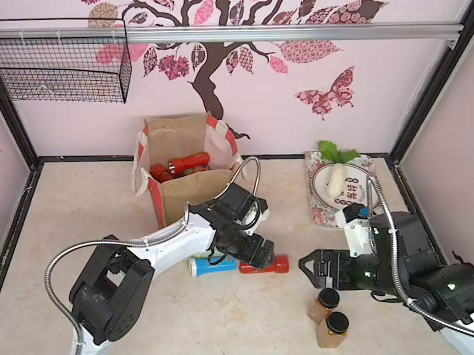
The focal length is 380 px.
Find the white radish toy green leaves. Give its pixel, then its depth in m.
(339, 159), 1.191 m
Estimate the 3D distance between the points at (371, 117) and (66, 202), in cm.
97.4
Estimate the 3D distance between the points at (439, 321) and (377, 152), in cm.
91.5
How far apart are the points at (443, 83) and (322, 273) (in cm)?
74.7
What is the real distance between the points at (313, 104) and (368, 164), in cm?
26.3
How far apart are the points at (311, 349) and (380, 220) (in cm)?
43.2
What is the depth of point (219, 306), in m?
0.922
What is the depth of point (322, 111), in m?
1.180
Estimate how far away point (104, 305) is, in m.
0.532
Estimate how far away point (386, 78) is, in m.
1.095
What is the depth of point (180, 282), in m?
0.960
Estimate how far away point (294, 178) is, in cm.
118.2
